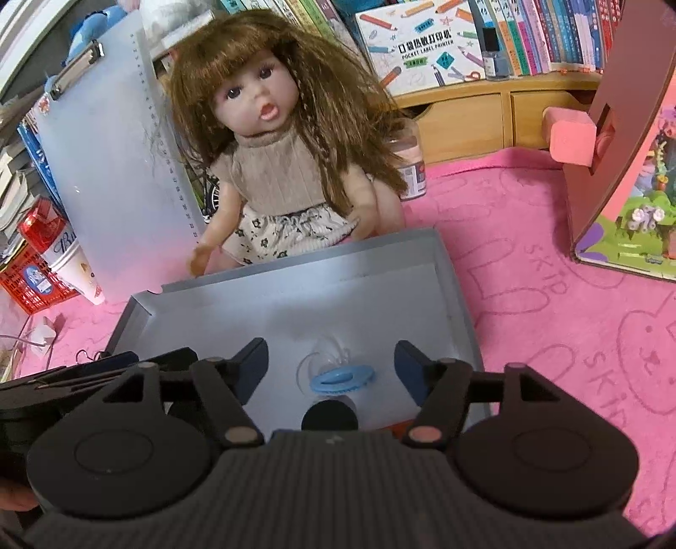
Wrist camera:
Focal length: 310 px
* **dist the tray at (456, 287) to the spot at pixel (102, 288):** 44.3 centimetres
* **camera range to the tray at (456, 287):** 17.8 centimetres
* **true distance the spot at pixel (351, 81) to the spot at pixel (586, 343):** 26.0 centimetres
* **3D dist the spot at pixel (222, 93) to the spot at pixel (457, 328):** 22.9 centimetres
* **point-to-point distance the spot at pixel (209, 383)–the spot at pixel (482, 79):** 36.0 centimetres
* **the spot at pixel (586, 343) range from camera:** 15.0 centimetres
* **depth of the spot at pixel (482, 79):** 26.8 centimetres
